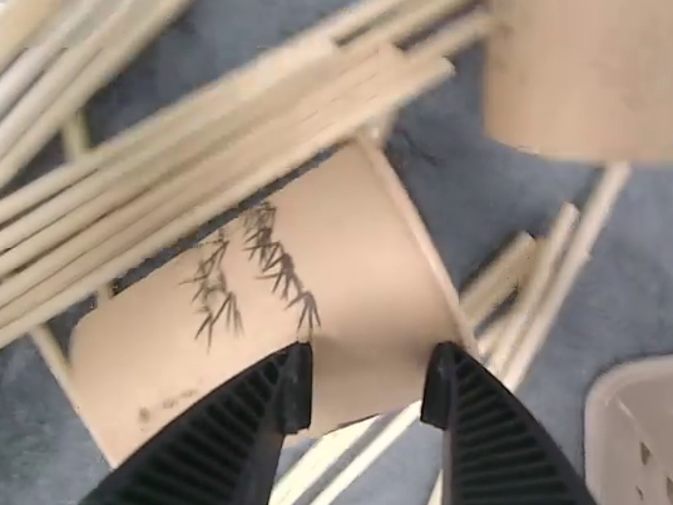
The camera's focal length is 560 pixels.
> Compare the depth of the surface at (301, 495) and the surface at (202, 50); which is closer to the camera?
Options: the surface at (301, 495) | the surface at (202, 50)
the surface at (202, 50)
> Which of the surface at (374, 436) or the surface at (557, 179) is the shorter distance from the camera?
Options: the surface at (374, 436) | the surface at (557, 179)
the surface at (557, 179)
> The surface at (342, 447) and the surface at (287, 84): which is further from the camera?
Options: the surface at (287, 84) | the surface at (342, 447)
the surface at (342, 447)
> Tell me if the surface at (24, 114) is nearer to the camera than 0.4 m.
Options: Yes | No
Yes
> For the log: distance between the surface at (374, 436) and the surface at (24, 114)?
Options: 0.159 m | 0.286 m | 0.088 m
0.159 m
